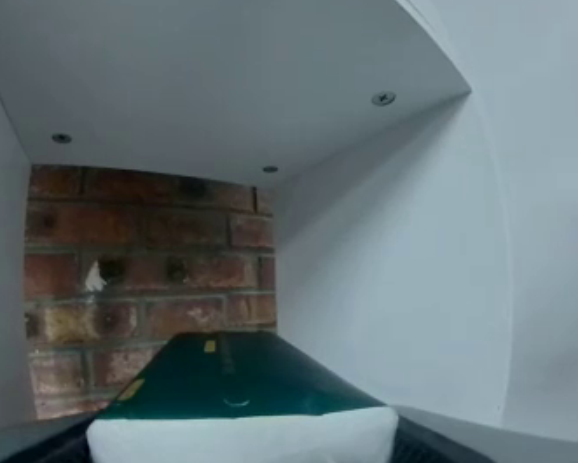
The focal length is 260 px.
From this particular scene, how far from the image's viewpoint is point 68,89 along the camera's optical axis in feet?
0.377

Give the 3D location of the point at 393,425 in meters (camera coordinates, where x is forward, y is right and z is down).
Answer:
(0.065, 0.034, 0.057)

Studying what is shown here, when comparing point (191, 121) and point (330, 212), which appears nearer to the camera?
point (191, 121)

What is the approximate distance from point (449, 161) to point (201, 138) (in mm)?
175

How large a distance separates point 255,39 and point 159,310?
0.295 meters

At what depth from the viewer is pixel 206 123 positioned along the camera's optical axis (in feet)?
0.589

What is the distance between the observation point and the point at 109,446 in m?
0.044

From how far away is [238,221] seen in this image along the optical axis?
390mm

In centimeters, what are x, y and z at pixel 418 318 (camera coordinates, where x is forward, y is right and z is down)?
(17.2, 9.2, 5.7)

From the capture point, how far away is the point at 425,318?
0.550ft

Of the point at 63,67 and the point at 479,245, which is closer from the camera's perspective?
the point at 63,67

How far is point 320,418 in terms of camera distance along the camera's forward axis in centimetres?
6.0

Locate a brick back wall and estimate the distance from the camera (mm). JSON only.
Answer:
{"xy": [145, 273], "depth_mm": 289}

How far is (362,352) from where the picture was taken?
20.3 cm

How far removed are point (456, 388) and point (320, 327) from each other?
0.130 meters

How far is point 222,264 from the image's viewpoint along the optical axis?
0.359 metres

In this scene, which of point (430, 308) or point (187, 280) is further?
point (187, 280)

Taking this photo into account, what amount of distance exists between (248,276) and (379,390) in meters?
0.248
